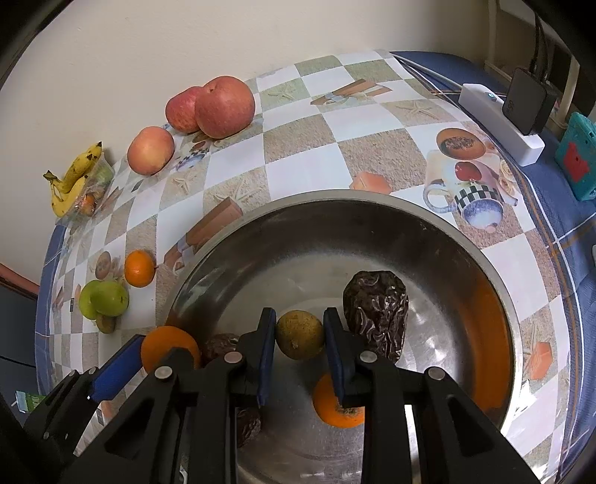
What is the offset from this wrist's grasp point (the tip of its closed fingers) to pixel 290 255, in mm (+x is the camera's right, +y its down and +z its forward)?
(-6, -37, 30)

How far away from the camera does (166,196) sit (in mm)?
228

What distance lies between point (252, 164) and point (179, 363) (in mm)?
181

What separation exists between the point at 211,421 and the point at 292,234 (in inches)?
4.80

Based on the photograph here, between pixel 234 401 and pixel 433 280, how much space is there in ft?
0.413

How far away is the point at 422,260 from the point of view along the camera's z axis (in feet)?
0.410

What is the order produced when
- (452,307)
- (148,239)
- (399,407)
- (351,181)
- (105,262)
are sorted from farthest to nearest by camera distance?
(105,262) → (148,239) → (351,181) → (452,307) → (399,407)

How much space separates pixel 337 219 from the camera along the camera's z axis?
0.142 m

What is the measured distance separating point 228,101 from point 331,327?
243 millimetres

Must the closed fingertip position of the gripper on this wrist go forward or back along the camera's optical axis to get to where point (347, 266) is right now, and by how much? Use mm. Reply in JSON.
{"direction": "forward", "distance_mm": 20}

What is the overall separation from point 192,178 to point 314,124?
0.142 meters

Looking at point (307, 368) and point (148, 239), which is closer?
point (307, 368)

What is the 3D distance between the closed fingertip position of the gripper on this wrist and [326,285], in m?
0.032

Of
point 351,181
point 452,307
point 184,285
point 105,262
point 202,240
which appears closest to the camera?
point 452,307

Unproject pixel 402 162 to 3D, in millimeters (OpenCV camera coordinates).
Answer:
(86, -75, 160)

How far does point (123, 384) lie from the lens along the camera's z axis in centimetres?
9.4

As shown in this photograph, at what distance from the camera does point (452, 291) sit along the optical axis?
0.115m

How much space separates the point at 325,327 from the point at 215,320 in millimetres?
88

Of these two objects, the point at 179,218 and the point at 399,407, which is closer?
the point at 399,407

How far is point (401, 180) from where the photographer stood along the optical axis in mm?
157

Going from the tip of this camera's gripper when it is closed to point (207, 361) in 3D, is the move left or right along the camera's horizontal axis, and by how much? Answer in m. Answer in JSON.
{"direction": "left", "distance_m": 0.057}

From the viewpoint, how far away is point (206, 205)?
200 millimetres

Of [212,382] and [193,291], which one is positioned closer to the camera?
[212,382]

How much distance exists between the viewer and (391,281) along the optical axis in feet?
0.364

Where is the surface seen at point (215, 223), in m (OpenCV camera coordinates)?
(-0.071, -0.028, 0.190)

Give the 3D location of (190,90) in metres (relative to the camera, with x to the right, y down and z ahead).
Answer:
(-0.152, -0.237, 0.238)

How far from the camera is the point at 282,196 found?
0.178 meters
